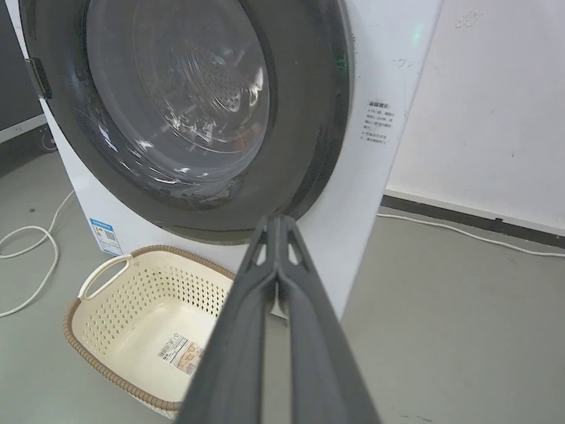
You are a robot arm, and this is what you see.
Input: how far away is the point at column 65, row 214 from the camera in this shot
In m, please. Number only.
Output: 0.898
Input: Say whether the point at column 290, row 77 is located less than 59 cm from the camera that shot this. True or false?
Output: true
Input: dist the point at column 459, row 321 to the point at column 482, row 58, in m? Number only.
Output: 0.615
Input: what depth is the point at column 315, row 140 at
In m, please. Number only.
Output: 0.332
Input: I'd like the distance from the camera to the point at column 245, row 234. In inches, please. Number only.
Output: 17.7
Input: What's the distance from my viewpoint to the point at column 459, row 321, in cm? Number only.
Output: 69.2
